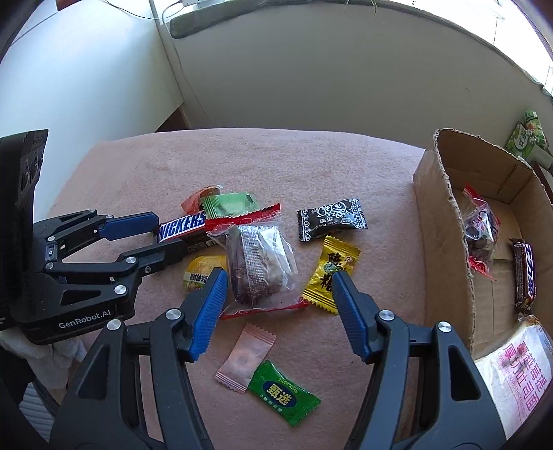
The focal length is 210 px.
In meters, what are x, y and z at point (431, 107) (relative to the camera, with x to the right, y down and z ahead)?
(0.445, -0.322, 0.436)

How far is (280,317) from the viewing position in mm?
129

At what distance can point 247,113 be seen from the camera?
2.038 feet

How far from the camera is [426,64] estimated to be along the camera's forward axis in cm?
33.8

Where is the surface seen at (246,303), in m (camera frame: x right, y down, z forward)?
(-0.018, 0.048, 0.113)

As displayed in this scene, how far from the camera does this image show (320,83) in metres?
0.49

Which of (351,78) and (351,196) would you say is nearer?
(351,196)

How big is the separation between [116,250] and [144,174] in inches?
4.07

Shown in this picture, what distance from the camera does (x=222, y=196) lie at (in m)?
0.17

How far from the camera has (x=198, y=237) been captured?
153mm

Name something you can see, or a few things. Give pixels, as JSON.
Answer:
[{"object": "clear-wrapped cake", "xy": [261, 267]}]

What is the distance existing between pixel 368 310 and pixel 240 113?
2.251 feet

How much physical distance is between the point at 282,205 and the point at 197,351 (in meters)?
0.13

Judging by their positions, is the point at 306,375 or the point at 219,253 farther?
the point at 219,253

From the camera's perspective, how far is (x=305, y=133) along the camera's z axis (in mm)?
227

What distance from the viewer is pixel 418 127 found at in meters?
0.51

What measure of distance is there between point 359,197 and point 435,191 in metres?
0.07

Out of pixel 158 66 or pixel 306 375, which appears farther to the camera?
pixel 158 66
